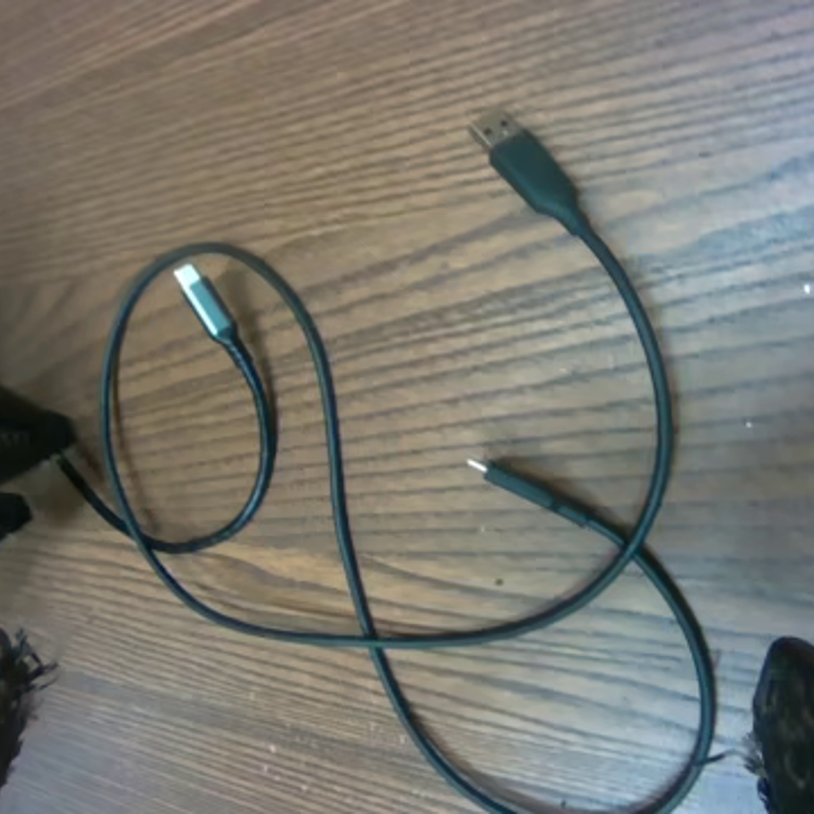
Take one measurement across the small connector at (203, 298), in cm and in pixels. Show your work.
True size ≈ 3.7 cm
Edges: (183, 265), (229, 341)
Size in the image = √((229 - 183)² + (341 - 265)²) = 89 px
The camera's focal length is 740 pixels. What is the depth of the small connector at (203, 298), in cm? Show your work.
Distance = focal length · true size / size in the image = 740 · 3.7 / 89 = 30.8 cm
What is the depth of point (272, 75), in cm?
27.9
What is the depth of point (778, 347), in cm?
19.9
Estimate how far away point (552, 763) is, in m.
0.24
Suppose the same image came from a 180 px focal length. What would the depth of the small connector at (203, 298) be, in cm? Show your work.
Distance = focal length · true size / size in the image = 180 · 3.7 / 89 = 7.5 cm
